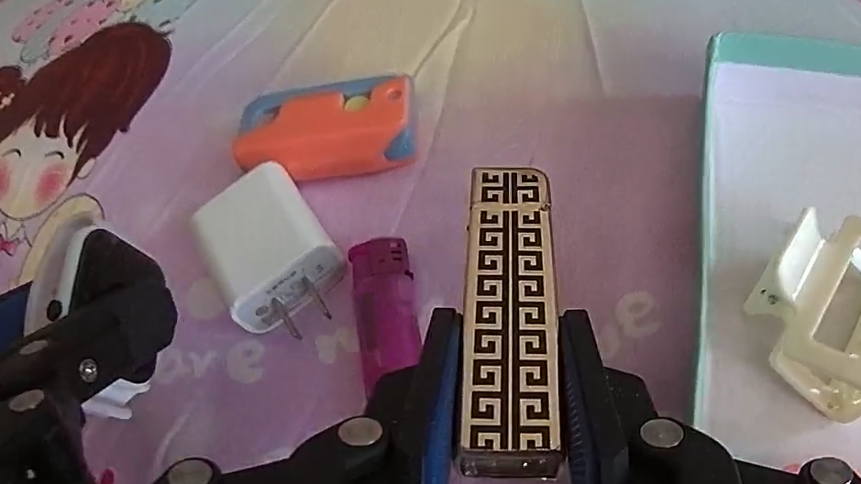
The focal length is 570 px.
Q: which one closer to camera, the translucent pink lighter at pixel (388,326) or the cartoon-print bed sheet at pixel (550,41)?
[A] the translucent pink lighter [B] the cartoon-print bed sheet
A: A
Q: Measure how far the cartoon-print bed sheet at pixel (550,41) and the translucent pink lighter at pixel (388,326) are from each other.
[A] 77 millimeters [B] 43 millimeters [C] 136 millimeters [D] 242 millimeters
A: C
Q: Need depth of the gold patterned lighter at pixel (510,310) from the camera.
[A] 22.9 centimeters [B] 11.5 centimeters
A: B
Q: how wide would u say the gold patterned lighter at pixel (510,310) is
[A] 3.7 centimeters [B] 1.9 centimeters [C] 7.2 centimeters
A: B
